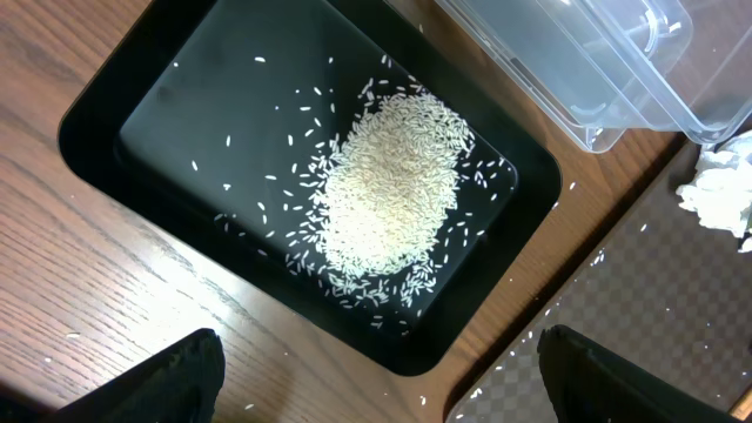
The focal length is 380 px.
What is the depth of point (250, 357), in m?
0.283
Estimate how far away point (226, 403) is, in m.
0.284
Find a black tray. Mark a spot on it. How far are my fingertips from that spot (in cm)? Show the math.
Where the fingertips would meet: at (375, 347), depth: about 9.5 cm
Black tray: at (181, 92), depth: about 24.6 cm
Forward = object depth - fingertip depth = 24.6 - 9.5 = 15.1 cm
Right of the fingertips: about -12.7 cm
Down from the fingertips: about -11.2 cm
Distance = sqrt(forward^2 + right^2 + down^2) = sqrt(15.1^2 + (-12.7)^2 + (-11.2)^2) = 22.7 cm
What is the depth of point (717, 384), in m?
0.382
